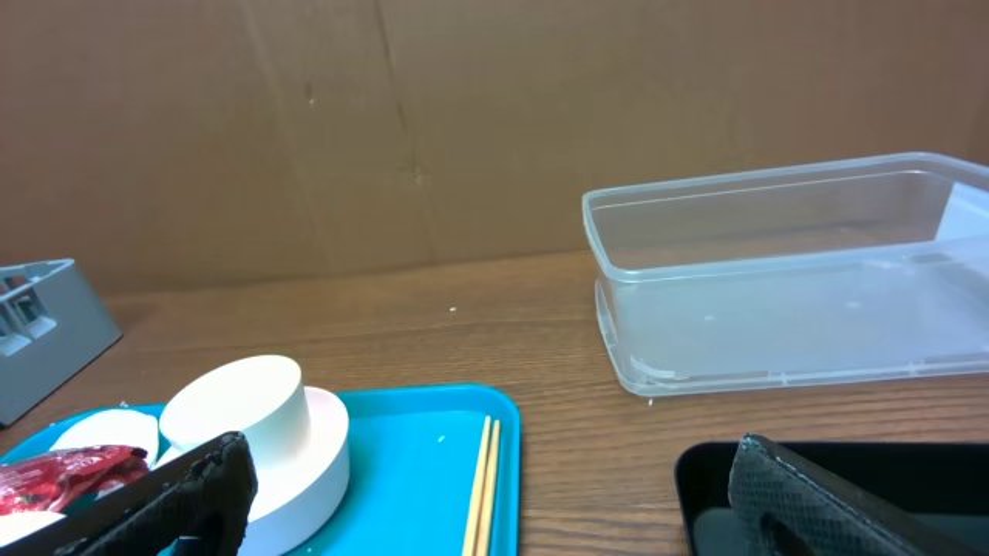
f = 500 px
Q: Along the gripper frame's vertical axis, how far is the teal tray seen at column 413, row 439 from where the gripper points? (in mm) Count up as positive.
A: -187
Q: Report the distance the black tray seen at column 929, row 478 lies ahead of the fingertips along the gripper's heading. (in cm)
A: 11.3
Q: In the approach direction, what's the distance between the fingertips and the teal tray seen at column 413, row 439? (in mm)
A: 209
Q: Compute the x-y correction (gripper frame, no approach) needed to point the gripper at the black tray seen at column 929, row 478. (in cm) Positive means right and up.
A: (21.8, -12.3)
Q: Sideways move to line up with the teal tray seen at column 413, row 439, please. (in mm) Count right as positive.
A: -57
